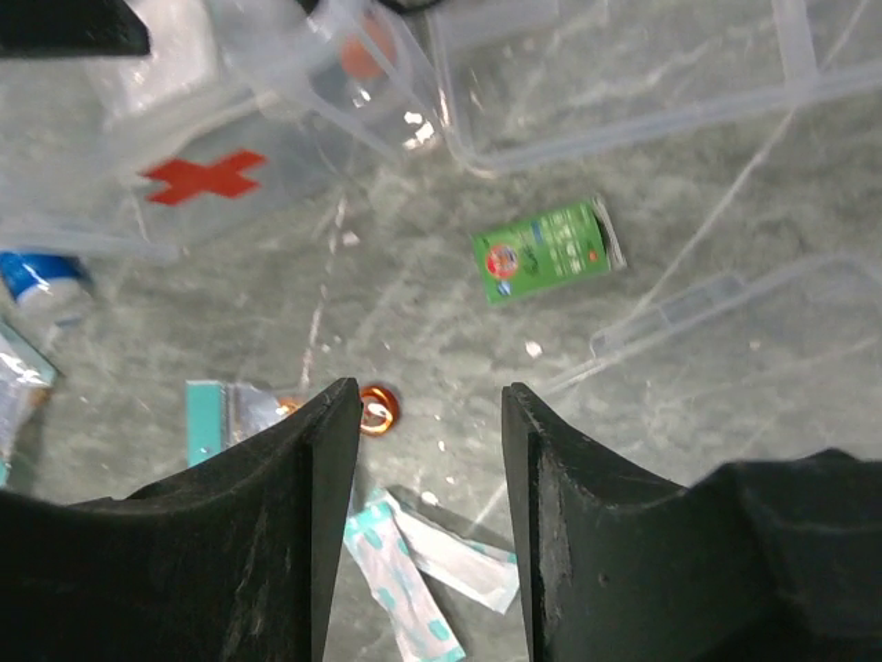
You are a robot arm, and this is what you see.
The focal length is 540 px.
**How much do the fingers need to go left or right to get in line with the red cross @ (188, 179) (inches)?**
4.5 to the left

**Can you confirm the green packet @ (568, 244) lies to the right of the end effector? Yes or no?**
Yes.

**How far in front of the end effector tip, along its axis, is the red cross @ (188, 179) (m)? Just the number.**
0.121

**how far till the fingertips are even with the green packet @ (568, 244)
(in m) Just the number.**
0.097

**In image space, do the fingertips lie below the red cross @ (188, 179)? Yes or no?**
Yes.

